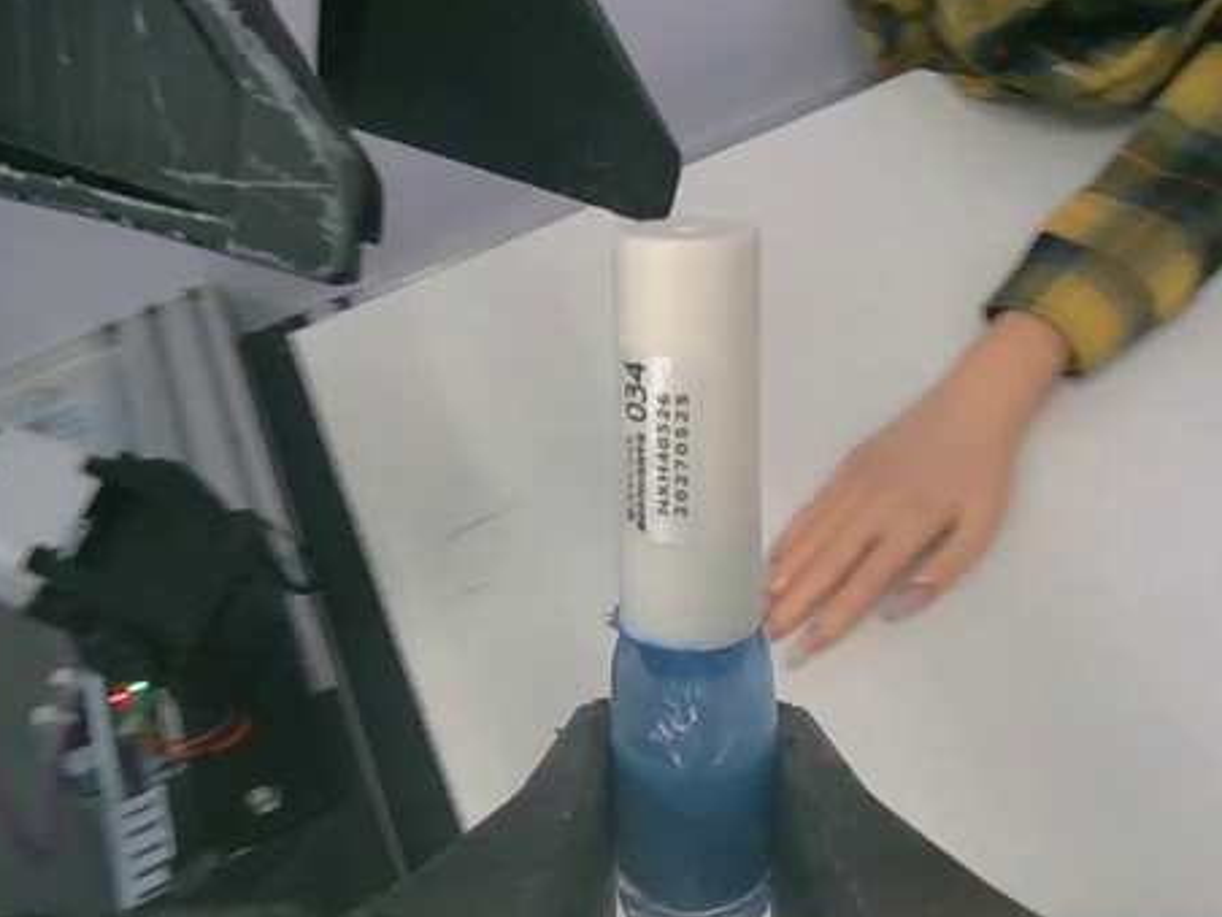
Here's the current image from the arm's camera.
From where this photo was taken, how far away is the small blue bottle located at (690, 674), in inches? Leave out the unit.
4.5
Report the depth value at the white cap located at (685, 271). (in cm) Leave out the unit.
10.1
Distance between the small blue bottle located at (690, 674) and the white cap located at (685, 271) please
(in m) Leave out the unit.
0.042
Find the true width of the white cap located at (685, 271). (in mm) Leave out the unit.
14
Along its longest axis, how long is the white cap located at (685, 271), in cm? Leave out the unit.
4.4
